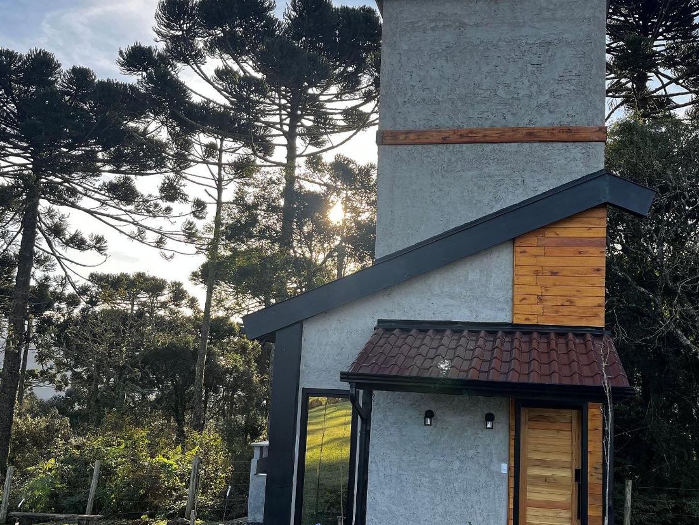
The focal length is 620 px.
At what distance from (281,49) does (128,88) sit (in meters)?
5.27

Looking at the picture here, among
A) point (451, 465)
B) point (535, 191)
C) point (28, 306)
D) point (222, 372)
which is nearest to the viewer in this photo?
point (451, 465)

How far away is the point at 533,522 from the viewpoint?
7.21 m

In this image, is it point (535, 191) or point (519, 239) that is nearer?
point (519, 239)

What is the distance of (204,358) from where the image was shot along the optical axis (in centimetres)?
2113

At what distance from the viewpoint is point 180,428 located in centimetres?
2063

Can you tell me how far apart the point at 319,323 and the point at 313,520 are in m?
2.50

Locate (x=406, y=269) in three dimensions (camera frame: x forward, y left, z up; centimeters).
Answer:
(780, -73, -9)

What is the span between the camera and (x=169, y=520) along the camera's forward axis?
11711mm

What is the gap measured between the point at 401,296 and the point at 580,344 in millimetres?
2297

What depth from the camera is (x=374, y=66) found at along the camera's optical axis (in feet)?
69.9

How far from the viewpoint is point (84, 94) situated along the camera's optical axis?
20.8 meters

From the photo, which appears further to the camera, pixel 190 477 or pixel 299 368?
pixel 190 477

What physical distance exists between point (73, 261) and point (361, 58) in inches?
479

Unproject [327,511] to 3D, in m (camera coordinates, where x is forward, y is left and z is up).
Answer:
(7.85, 0.28, -3.20)

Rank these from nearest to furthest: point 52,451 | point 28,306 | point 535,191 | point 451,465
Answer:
point 451,465 < point 535,191 < point 52,451 < point 28,306

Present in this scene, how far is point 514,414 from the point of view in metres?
7.40

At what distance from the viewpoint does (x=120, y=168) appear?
2166 centimetres

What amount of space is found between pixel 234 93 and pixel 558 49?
13343 millimetres

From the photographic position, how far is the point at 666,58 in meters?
16.3

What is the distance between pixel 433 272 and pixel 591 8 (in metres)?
5.37

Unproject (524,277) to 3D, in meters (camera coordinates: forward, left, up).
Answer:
(7.73, -2.24, -0.19)

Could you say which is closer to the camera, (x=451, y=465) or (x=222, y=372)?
(x=451, y=465)
